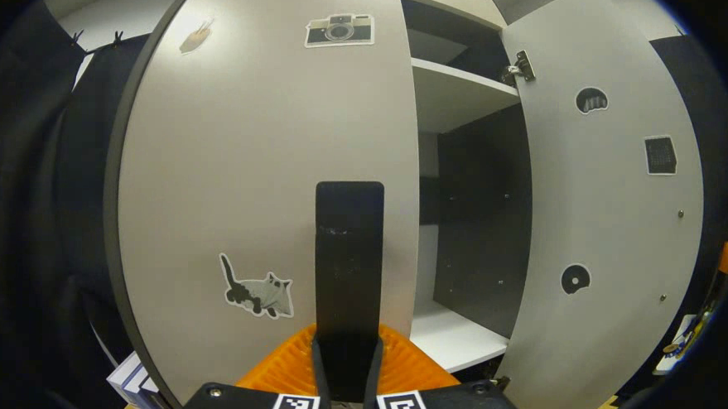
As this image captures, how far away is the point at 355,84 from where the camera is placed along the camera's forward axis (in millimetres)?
181

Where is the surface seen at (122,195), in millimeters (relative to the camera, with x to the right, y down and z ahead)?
(-189, -6, 144)

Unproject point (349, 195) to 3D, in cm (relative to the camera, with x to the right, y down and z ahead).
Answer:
(-0.7, -0.5, 12.3)

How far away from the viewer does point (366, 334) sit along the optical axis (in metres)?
0.122

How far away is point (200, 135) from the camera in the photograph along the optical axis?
161 millimetres

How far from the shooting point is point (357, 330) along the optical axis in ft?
0.399

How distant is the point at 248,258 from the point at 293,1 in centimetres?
27.0

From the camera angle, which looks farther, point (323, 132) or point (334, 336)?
point (323, 132)

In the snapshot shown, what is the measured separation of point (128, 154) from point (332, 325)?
20.8cm

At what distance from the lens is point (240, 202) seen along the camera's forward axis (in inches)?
6.56

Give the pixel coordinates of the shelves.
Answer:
(455,95)

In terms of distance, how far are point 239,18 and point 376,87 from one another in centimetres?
15.6

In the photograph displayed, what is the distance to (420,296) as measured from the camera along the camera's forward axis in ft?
1.874

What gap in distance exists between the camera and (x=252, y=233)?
0.168 m

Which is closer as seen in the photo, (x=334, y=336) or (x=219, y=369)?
(x=334, y=336)

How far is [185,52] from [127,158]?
117mm

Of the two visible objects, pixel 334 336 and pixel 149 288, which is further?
pixel 149 288

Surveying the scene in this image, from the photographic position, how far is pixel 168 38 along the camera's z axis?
14.8cm
